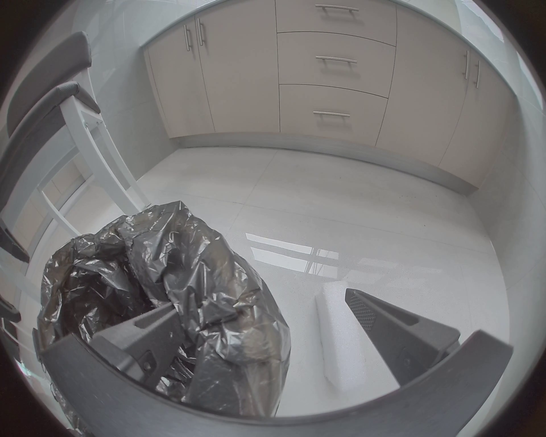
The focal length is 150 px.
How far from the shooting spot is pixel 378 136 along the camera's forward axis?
0.51 m

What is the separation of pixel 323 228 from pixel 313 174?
28.1 cm

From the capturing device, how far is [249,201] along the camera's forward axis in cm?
49.9

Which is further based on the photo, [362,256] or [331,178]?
[331,178]

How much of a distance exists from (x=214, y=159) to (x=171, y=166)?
0.29 metres

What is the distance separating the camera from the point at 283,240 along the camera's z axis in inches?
15.37

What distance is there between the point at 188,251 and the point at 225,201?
448 millimetres

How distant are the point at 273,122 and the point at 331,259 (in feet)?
2.09

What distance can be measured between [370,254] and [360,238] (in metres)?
0.05

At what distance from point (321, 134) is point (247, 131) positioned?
0.37 m

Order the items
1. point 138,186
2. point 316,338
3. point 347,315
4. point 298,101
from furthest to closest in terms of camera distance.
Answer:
point 138,186
point 298,101
point 316,338
point 347,315

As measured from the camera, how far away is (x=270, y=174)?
603mm

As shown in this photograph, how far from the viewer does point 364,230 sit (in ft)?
1.30

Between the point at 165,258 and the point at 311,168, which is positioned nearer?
the point at 165,258

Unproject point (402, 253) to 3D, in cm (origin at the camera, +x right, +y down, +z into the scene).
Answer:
(37.3, 10.0, 33.4)

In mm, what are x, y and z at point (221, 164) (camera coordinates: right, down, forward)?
(-258, -271, 690)

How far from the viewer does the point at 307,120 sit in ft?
1.87

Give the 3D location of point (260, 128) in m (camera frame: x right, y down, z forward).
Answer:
(-0.061, -0.448, 0.661)

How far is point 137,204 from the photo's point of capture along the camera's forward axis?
0.53 meters

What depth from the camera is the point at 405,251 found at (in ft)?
1.11

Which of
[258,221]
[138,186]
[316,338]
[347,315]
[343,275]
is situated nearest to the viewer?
[347,315]

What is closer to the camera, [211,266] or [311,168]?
[211,266]

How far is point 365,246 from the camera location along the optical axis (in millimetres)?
362
